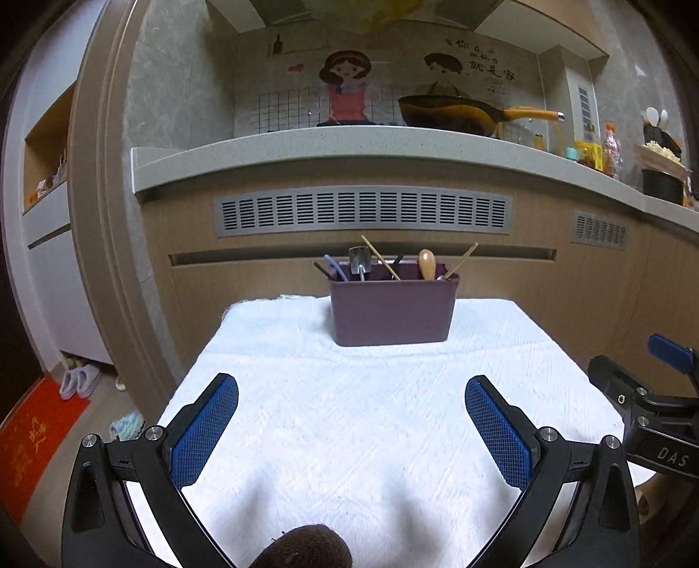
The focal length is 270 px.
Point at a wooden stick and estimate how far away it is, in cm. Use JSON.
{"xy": [452, 271], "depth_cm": 39.3}
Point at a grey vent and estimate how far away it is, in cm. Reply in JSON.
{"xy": [355, 206], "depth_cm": 46.3}
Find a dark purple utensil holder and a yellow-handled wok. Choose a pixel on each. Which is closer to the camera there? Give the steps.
Dark purple utensil holder: at (411, 310), depth: about 37.4 cm
Yellow-handled wok: at (426, 111), depth: about 56.7 cm
Depths: 37.4 < 56.7
Closer: dark purple utensil holder
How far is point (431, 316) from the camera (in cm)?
38.0
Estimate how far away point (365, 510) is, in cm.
17.2
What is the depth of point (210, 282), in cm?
52.4
